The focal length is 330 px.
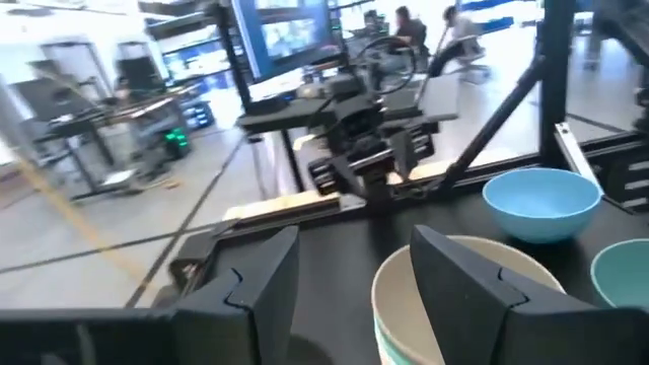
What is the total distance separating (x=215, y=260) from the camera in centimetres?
66.8

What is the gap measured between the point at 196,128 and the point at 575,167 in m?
5.74

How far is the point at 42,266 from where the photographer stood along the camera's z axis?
9.287ft

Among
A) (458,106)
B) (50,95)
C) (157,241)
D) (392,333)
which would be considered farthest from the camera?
(50,95)

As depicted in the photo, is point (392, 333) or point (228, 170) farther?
point (228, 170)

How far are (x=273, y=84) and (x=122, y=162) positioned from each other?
387.4 centimetres

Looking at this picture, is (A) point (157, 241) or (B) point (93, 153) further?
(B) point (93, 153)

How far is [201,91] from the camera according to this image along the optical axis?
5.45m

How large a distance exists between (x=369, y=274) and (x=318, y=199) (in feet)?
0.95

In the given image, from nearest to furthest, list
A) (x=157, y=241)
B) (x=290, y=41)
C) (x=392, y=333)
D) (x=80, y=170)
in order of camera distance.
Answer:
(x=392, y=333), (x=290, y=41), (x=157, y=241), (x=80, y=170)

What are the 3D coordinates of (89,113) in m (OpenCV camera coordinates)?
(-2.785, -0.851, 3.809)

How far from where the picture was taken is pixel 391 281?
32.2cm

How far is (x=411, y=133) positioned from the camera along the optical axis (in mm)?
465

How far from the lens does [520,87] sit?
61.0 cm

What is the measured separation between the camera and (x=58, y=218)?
12.516 feet

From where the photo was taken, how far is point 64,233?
3.37m

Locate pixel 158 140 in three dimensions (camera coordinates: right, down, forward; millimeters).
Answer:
(-2363, -633, 4581)

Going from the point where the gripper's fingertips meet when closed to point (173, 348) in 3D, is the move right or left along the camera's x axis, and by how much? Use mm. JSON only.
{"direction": "left", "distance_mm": 27}

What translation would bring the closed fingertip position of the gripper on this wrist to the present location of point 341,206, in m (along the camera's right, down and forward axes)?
(0.021, 0.026, 0.610)

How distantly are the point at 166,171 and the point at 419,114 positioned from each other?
429.1 centimetres

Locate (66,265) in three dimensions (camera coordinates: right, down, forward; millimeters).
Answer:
(-2210, 675, 2750)

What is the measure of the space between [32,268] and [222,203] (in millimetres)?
1685

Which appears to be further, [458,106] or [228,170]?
[228,170]

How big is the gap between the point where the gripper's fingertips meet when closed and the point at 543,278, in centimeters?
24.1

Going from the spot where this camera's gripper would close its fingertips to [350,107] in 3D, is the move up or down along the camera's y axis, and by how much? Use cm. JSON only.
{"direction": "up", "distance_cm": 12.7}

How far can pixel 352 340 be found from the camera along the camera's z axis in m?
0.42

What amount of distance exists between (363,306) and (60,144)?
4.79 meters
